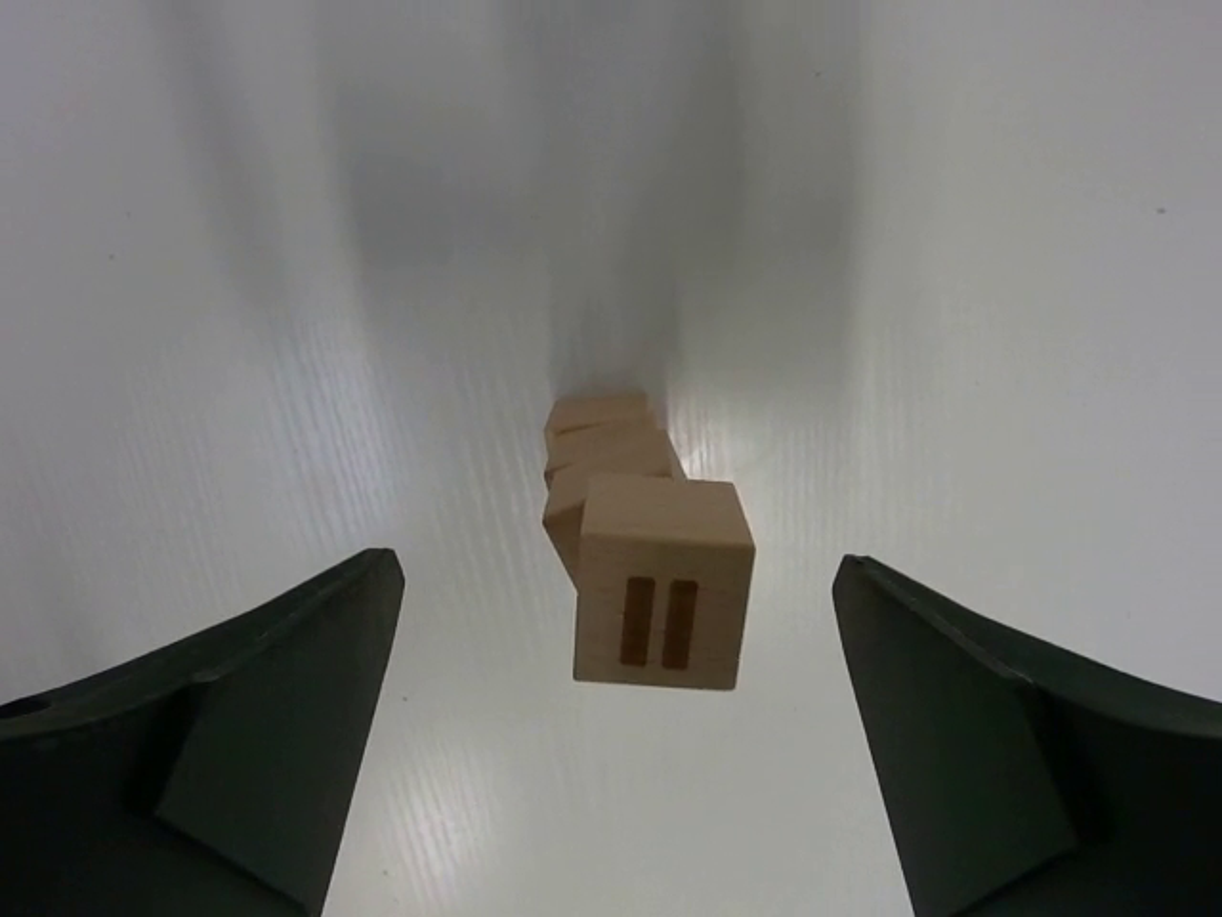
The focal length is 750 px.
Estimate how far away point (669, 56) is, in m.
0.206
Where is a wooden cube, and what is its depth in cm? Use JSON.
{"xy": [669, 549], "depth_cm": 12.8}
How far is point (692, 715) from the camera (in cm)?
28.0
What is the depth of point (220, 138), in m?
0.215
